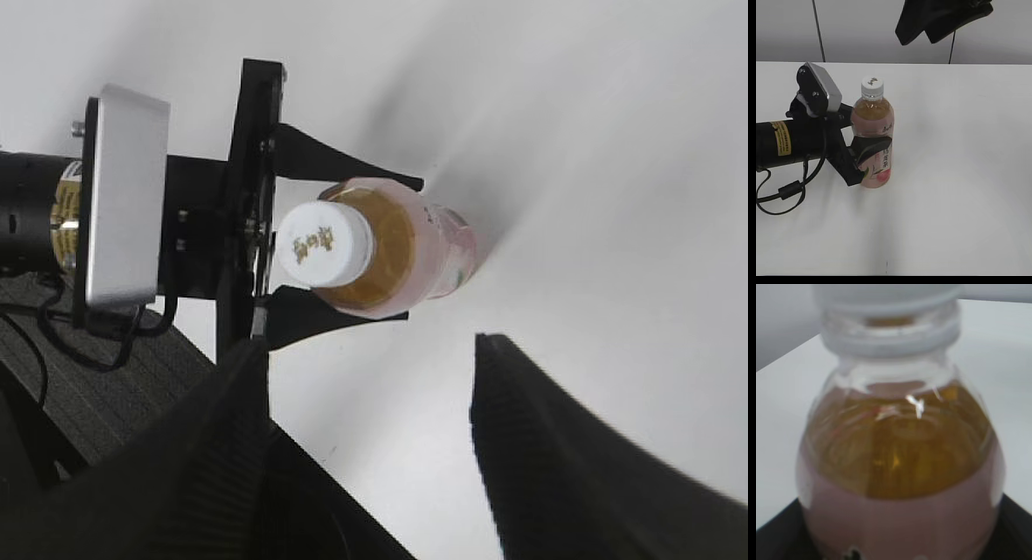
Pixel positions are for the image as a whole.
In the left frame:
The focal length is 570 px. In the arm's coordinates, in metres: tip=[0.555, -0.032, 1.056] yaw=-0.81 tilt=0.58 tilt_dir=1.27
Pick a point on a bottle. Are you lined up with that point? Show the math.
Bottle: at (409, 250)
Where the gripper would land: (489, 325)
Error right in the picture ≈ -0.019 m
Error up in the picture ≈ 0.039 m
Picture right, in the arm's axes = (cos(yaw), sin(yaw)) = (cos(-0.81), sin(-0.81)) = (0.689, -0.724)
Picture up, in the arm's axes = (-sin(yaw), cos(yaw)) = (0.724, 0.689)
Move = error right × picture right + error up × picture up = -0.019 × (0.689, -0.724) + 0.039 × (0.724, 0.689) = (0.015, 0.041) m
New position = tip + move = (0.555, -0.032) + (0.015, 0.041) = (0.570, 0.009) m
Distance to move = √(0.015² + 0.041²) = 0.044 m
Lined up (within 0.02 m)? 0.044 ≥ 0.02, so no
